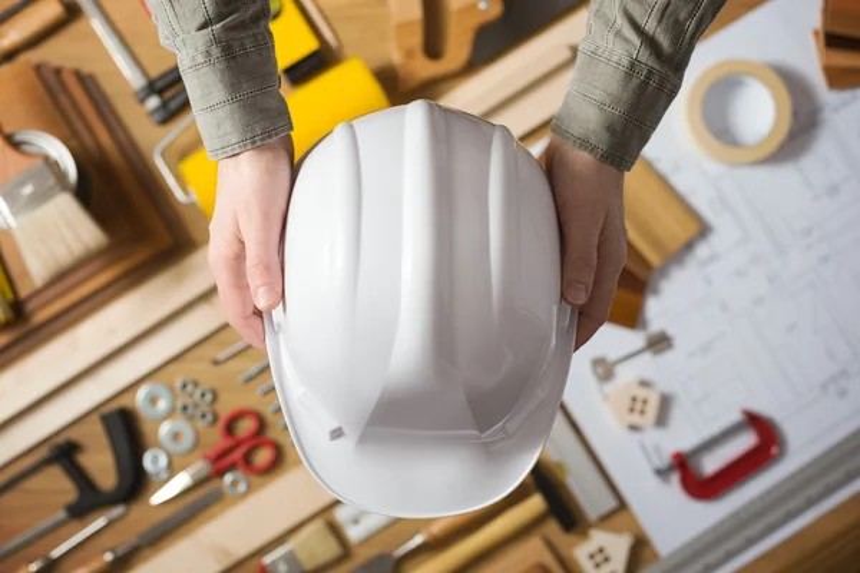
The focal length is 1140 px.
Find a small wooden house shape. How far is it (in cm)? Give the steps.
Pixel: (635, 404)
Endpoints: (608, 394), (658, 413)
Apparent size = sqrt((658 - 608)**2 + (413 - 394)**2) = 53 px
Actual size ~ 5.2 cm
Depth = focal length * actual size / apparent size = 1140 * 5.2 / 53 = 111.8 cm
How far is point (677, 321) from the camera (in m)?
1.121
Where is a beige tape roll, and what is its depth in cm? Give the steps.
Pixel: (717, 143)
Endpoints: (688, 129), (790, 96)
Apparent size = sqrt((790 - 688)**2 + (129 - 96)**2) = 107 px
Actual size ~ 10.4 cm
Depth = focal length * actual size / apparent size = 1140 * 10.4 / 107 = 110.8 cm
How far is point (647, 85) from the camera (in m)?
0.838
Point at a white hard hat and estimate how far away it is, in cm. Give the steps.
Pixel: (422, 313)
Endpoints: (419, 516), (422, 100)
Apparent size = sqrt((422 - 419)**2 + (516 - 100)**2) = 416 px
Actual size ~ 28.5 cm
Depth = focal length * actual size / apparent size = 1140 * 28.5 / 416 = 78.1 cm
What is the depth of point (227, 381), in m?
1.107
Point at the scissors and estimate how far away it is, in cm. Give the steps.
Pixel: (224, 456)
Endpoints: (149, 503), (261, 427)
Apparent size = sqrt((261 - 149)**2 + (503 - 427)**2) = 135 px
Actual size ~ 13.0 cm
Depth = focal length * actual size / apparent size = 1140 * 13.0 / 135 = 109.8 cm
